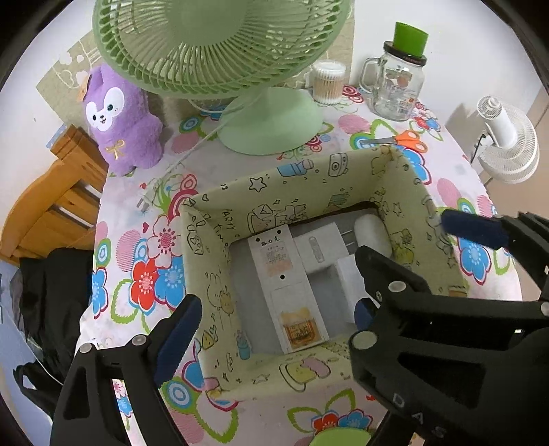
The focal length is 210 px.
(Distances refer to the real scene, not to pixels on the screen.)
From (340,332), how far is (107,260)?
345mm

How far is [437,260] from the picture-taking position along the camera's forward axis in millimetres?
132

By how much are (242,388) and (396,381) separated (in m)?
0.106

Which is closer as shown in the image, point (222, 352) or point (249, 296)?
point (222, 352)

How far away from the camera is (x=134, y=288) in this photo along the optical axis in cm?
23.6

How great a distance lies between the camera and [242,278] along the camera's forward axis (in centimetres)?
21.5

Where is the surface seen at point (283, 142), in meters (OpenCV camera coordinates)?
(0.010, -0.138, 0.278)

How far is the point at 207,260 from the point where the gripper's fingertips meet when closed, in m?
0.064

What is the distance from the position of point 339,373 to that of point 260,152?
277mm

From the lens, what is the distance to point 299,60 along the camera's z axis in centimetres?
14.4

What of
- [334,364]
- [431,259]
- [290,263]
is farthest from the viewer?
[290,263]

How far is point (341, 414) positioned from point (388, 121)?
0.438 meters

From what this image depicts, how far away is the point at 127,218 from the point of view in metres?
0.277

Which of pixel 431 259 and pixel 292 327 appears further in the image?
pixel 292 327

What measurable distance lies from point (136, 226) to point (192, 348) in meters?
0.196

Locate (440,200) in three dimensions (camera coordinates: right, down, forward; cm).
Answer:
(23.7, -5.7, 23.2)

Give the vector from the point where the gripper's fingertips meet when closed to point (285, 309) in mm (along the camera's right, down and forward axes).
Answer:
(8, 28, 52)

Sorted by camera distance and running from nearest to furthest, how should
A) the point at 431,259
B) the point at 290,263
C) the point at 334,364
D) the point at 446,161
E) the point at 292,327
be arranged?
the point at 334,364
the point at 431,259
the point at 292,327
the point at 290,263
the point at 446,161

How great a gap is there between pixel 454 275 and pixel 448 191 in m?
0.204

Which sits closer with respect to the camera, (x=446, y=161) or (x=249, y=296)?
(x=249, y=296)

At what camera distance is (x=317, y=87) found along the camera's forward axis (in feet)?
0.959

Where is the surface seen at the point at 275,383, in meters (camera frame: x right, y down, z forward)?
(-0.001, 0.090, 0.111)

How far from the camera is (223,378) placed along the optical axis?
11.9 centimetres

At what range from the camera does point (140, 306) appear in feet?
0.745

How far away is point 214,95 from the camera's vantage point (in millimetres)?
174

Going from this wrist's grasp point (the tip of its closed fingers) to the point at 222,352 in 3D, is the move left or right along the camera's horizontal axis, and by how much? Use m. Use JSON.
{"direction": "left", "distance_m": 0.039}

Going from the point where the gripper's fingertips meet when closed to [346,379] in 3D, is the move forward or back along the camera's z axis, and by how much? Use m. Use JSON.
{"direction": "back", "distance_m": 0.031}
